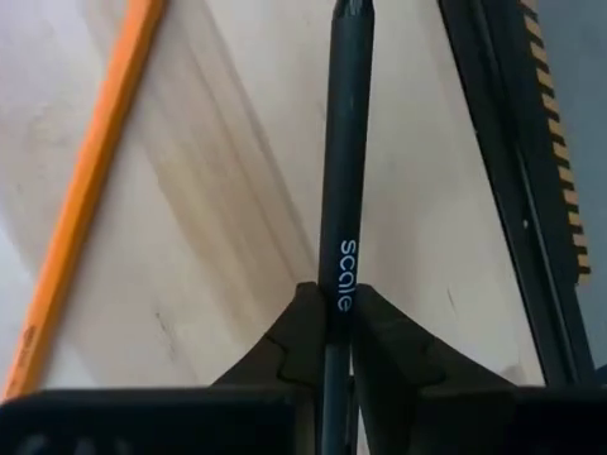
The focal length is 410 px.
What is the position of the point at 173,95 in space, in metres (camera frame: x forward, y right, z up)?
(0.112, -0.035, 0.036)

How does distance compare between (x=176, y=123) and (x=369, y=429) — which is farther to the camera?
(x=176, y=123)

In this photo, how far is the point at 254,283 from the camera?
0.407 feet

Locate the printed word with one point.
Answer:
(342, 297)

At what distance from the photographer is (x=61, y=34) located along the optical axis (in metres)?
0.104

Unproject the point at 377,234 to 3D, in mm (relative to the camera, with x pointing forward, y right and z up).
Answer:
(128, 23, -2)

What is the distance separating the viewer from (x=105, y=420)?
1.36 inches

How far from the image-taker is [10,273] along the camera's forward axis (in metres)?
0.112

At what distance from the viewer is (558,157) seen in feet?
0.436

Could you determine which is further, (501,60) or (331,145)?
(501,60)

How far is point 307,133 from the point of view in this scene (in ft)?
0.392

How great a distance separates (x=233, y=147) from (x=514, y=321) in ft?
0.367

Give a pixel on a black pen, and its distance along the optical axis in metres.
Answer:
(348,139), 0.091 metres

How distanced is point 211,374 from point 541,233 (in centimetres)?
11.7

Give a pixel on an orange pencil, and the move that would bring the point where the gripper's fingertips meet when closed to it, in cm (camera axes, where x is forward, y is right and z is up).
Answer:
[81,207], offset (0.1, -6.9, 2.5)

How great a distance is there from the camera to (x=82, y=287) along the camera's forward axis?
0.115 meters

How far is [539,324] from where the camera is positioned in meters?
0.143

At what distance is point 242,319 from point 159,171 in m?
0.050

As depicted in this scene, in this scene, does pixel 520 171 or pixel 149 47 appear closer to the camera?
pixel 149 47

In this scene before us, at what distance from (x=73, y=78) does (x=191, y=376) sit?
9.1 cm
